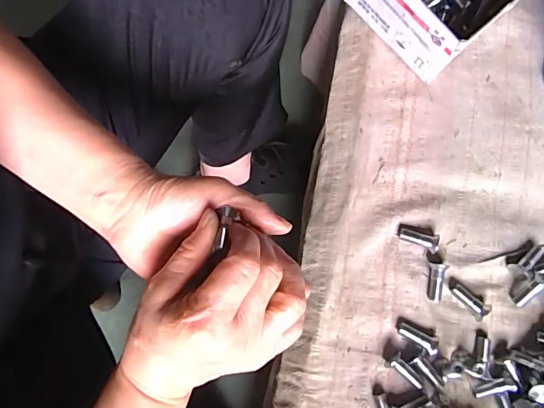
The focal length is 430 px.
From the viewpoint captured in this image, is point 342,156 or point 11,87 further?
point 342,156

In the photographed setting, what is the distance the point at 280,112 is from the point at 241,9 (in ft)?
0.742

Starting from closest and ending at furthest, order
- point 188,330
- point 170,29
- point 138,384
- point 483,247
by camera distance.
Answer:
1. point 188,330
2. point 138,384
3. point 170,29
4. point 483,247

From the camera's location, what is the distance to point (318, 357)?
1.271 ft

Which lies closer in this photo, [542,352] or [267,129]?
[542,352]

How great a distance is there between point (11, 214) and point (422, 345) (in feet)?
1.179

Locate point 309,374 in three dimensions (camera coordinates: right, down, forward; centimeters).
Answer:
(3.4, 15.3, 38.8)

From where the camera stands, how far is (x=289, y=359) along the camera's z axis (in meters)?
0.407

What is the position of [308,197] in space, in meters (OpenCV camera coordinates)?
(0.040, -0.007, 0.467)

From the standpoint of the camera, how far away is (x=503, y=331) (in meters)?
0.394

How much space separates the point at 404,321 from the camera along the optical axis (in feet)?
1.291

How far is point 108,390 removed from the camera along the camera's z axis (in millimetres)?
258

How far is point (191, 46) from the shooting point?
0.374 m

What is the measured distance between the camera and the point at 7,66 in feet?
0.892

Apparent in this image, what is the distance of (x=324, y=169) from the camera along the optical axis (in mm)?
434

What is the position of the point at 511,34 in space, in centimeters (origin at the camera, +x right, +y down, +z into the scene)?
(25.7, -18.2, 44.9)

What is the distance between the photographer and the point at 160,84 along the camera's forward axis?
394mm

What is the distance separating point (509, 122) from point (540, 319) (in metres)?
0.192

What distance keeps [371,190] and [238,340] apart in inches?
9.03

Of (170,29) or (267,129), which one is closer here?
(170,29)

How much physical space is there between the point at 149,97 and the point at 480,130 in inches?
12.88

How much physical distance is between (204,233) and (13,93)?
0.491 feet

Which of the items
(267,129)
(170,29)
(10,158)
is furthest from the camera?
(267,129)
